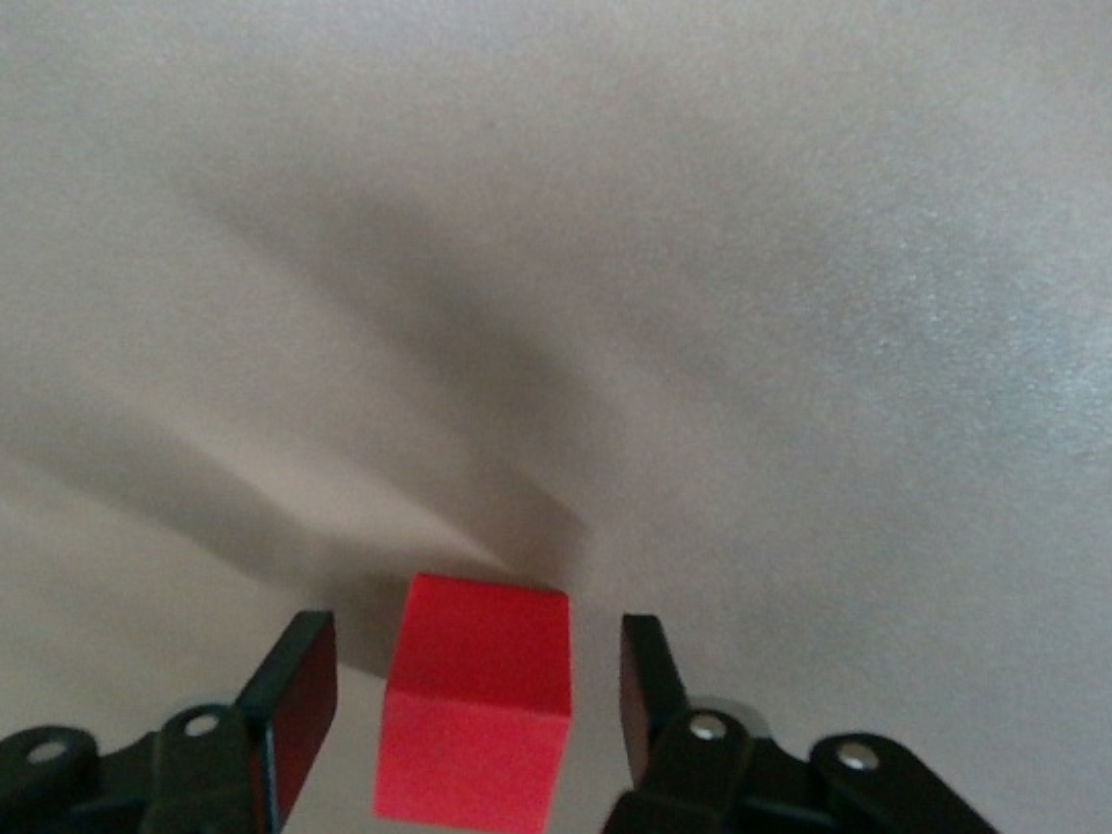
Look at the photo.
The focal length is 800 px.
the red cube aperture needed: 3.2 centimetres.
